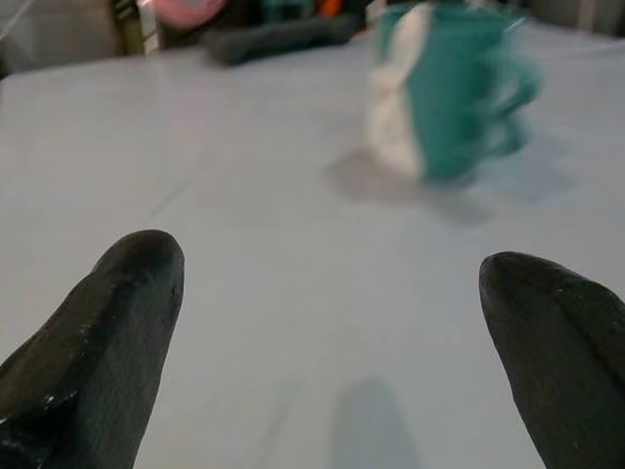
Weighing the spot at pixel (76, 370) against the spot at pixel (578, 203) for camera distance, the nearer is the spot at pixel (76, 370).
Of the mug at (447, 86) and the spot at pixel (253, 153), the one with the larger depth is the spot at pixel (253, 153).
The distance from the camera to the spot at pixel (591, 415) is 7 cm.
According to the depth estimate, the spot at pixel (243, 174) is 32 cm from the camera.
